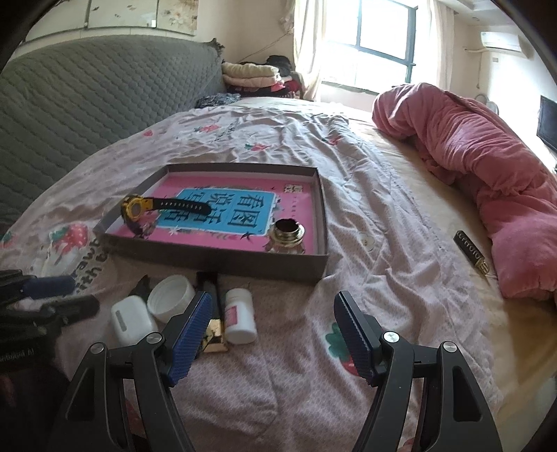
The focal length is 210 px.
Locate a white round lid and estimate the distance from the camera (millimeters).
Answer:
[171,293], 182 millimeters

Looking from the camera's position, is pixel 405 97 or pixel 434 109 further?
pixel 405 97

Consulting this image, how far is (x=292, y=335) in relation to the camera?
0.171 metres

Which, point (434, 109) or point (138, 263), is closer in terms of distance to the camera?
point (138, 263)

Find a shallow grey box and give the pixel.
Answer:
(216, 259)

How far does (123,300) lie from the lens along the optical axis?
17.3 cm

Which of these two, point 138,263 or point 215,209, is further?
point 215,209

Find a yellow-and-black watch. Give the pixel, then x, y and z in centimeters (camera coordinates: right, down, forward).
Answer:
(139,208), at (-20.3, -4.6, 27.6)

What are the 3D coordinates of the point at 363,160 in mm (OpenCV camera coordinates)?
(206, -181, 446)

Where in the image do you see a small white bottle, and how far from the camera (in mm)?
[240, 316], 169 mm

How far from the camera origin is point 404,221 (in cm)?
30.2

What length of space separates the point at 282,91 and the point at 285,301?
6.569 feet

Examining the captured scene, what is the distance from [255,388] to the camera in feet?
0.450

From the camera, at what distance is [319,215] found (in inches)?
10.97

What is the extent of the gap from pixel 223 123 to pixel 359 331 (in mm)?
823

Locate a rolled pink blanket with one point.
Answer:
(487, 167)

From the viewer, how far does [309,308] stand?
0.187 m

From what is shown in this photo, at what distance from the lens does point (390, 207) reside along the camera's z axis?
31.1 centimetres

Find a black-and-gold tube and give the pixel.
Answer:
(212, 313)

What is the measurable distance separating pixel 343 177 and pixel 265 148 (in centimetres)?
22.0

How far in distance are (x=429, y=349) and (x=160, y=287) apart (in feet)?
0.730

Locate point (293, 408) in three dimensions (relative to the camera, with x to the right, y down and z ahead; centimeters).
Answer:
(1.4, 12.6, 12.3)

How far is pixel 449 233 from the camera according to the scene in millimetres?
309
